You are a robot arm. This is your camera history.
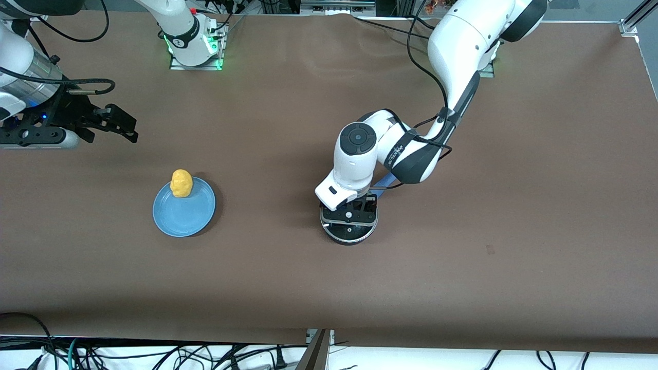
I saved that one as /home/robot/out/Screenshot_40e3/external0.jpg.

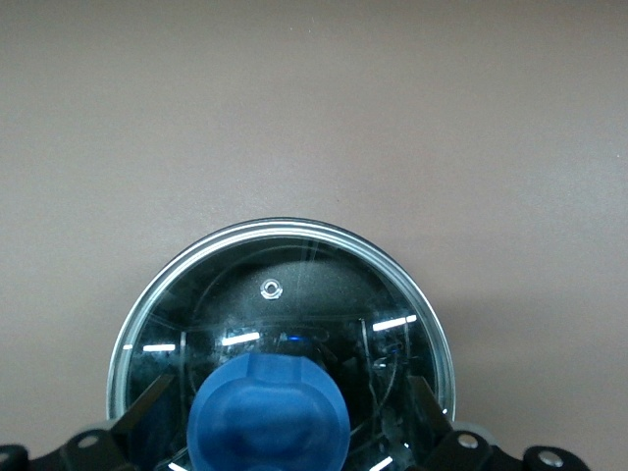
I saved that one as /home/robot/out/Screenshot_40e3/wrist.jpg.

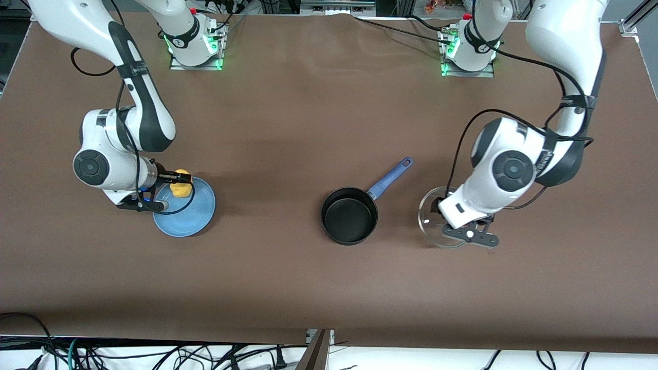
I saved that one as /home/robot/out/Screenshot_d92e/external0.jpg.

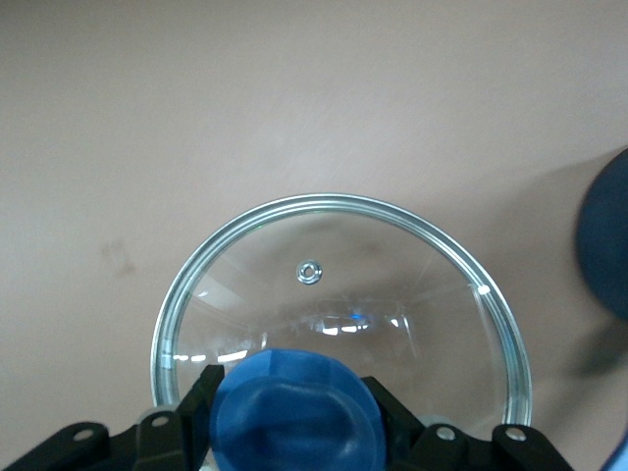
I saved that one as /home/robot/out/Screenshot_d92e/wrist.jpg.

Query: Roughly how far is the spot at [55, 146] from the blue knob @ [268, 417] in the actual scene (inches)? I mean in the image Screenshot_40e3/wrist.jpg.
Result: 10.5
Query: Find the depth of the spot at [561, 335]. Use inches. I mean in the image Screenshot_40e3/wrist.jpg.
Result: 10.9
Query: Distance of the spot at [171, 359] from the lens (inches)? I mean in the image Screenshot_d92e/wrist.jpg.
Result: 7.4
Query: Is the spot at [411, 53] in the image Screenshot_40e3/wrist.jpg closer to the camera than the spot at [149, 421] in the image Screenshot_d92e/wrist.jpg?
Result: Nope
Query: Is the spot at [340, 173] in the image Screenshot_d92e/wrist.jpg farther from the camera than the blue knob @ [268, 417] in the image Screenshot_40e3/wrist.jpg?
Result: Yep
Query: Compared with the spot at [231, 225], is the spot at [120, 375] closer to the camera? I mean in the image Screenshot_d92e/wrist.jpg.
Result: Nope
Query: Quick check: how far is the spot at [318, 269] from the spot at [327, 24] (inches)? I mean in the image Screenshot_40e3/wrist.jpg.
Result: 8.0
